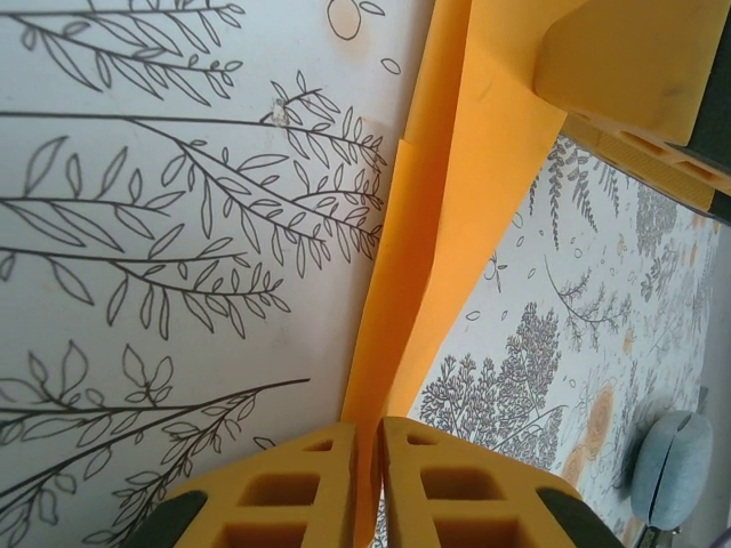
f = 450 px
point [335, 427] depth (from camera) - 9 cm
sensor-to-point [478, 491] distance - 7 cm
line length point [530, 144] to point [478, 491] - 8 cm
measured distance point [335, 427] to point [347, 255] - 3 cm
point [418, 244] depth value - 10 cm
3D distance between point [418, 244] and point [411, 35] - 5 cm
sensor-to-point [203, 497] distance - 6 cm
